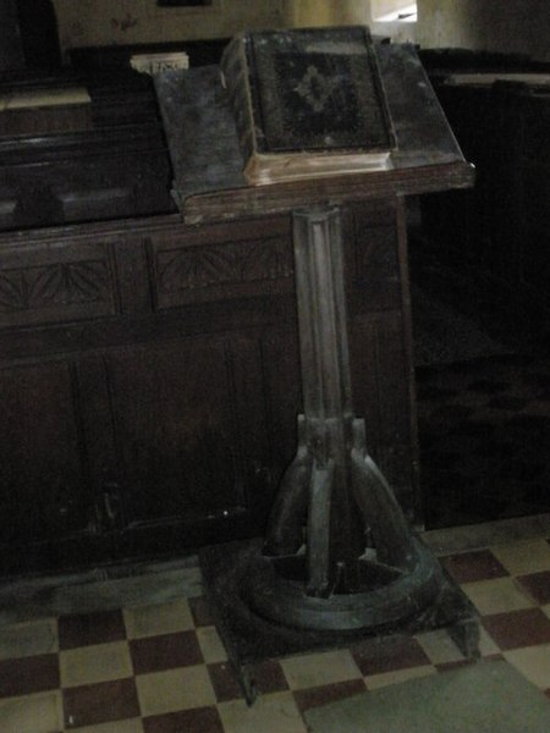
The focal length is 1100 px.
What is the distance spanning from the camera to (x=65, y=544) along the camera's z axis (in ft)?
10.8

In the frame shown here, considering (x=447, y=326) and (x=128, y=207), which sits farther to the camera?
(x=447, y=326)

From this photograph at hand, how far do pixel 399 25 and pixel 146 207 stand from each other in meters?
10.3

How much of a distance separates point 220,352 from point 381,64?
990 millimetres

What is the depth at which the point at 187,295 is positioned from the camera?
3191mm

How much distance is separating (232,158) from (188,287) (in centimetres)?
73

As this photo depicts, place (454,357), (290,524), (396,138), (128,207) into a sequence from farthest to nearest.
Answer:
(454,357)
(128,207)
(290,524)
(396,138)

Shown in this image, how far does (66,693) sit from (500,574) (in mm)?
1320

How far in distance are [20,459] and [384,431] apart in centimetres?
110

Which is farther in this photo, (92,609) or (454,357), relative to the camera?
(454,357)

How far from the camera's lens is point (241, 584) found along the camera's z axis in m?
3.04

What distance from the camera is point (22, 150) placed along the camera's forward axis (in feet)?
14.7

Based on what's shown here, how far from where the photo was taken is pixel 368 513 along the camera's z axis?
2.90 m

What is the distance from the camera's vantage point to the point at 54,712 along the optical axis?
2809mm

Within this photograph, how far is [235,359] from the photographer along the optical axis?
3.28 metres

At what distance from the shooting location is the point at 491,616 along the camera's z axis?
3104 millimetres

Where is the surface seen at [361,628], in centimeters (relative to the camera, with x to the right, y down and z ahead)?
(22, 67, 280)

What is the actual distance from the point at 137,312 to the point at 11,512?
0.70 meters

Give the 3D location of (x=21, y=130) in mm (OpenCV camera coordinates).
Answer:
(-1243, -1160, 5414)

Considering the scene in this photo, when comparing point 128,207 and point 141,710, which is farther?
point 128,207

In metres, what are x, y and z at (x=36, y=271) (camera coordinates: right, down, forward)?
(-0.67, -0.26, 3.08)

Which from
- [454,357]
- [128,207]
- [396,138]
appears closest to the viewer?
[396,138]

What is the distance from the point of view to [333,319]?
8.99 feet
